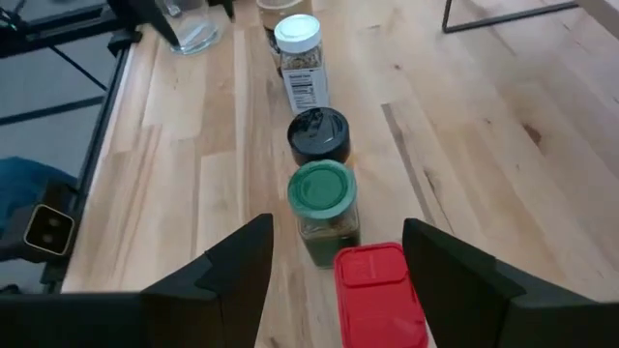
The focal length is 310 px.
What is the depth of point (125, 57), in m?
0.521
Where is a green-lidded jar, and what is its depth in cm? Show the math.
Pixel: (323, 184)
Edges: (297, 215), (357, 211)
Span in pixels = √((357 − 297)² + (215 − 211)²) = 60 px
True span ≈ 3.9 cm
Depth = focal length × true span ÷ span in pixels = 310 × 3.9 ÷ 60 = 20.1 cm
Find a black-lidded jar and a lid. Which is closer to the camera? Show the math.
Black-lidded jar: at (319, 131), depth ≈ 22.1 cm
Lid: at (297, 29), depth ≈ 29.7 cm
Depths: 22.1 < 29.7
Answer: black-lidded jar
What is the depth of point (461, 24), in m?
0.428
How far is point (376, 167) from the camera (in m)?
0.329
